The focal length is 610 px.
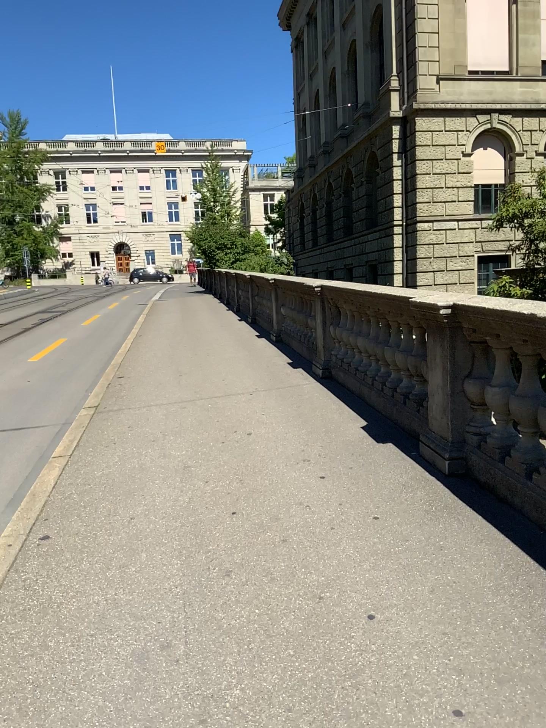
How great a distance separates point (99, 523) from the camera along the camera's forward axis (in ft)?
10.9

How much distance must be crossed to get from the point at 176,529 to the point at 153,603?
69 centimetres

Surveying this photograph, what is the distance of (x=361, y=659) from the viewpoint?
2.09m

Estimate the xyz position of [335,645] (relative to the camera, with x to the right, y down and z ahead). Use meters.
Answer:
(0.22, 1.02, 2.18)

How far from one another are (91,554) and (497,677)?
6.35 feet

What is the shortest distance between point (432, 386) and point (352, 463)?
71 centimetres

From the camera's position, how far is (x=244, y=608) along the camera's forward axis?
8.01ft

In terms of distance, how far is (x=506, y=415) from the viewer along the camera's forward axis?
3.32m

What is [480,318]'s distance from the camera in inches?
127

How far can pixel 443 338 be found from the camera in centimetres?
371

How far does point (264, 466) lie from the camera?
3951mm

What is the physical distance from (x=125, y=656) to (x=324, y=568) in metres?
0.93

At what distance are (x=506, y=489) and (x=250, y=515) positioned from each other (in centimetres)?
136

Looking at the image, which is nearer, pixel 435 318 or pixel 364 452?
pixel 435 318

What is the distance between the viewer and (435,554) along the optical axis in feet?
9.02

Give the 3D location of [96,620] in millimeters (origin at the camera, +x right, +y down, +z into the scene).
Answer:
(-713, 1038, 2439)

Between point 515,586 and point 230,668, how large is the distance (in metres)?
1.19

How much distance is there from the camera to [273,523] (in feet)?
10.4

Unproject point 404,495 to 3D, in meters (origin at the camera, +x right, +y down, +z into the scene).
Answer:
(0.73, 0.75, 3.40)
